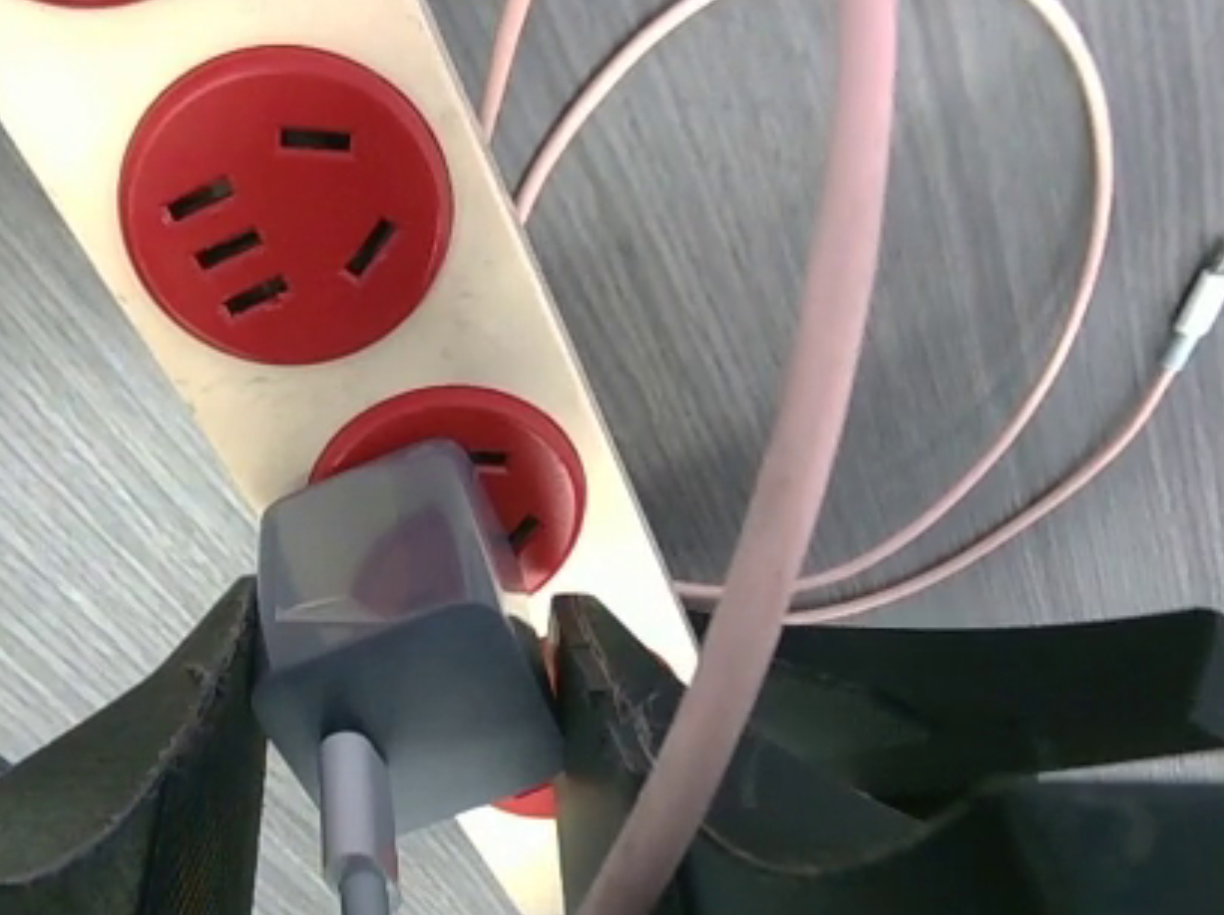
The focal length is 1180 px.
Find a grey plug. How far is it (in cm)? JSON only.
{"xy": [387, 593], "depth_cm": 12.5}
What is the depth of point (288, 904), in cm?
29.4
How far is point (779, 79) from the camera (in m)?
0.207
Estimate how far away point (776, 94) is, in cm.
20.8
